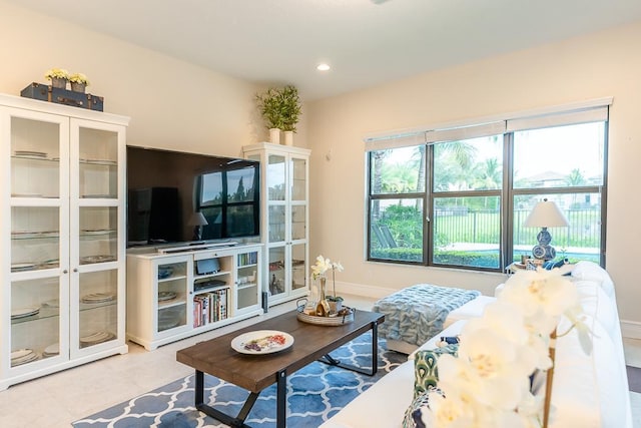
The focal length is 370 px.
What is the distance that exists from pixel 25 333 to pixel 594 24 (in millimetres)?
5319

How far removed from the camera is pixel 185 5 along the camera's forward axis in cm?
296

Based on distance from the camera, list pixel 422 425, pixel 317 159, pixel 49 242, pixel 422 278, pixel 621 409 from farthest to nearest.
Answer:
1. pixel 317 159
2. pixel 422 278
3. pixel 49 242
4. pixel 422 425
5. pixel 621 409

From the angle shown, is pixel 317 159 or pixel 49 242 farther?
pixel 317 159

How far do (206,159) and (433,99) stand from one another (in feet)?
9.00

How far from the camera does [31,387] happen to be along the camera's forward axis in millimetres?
2561

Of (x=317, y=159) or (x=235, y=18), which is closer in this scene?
(x=235, y=18)

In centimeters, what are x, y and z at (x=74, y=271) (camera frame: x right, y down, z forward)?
(-190, 44, 289)

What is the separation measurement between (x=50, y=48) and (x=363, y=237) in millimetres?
3890

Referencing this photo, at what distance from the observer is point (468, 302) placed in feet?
10.1

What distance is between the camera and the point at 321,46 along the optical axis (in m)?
3.73

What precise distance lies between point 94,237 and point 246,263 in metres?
1.54

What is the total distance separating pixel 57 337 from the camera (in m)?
2.84

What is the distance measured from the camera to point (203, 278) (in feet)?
12.3

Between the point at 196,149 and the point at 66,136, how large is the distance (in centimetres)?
148

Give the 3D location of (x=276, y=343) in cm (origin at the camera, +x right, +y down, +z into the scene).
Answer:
(-25, 74, 214)

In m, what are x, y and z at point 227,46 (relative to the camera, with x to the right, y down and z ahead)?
(-0.92, -1.66, 3.72)

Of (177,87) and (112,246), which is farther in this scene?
(177,87)

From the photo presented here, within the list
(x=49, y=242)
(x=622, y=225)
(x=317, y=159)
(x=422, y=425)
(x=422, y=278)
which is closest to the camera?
(x=422, y=425)

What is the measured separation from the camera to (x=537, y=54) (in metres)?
3.83

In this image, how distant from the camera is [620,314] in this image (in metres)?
3.47

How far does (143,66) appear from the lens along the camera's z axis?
372 cm

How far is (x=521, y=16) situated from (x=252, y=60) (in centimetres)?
260
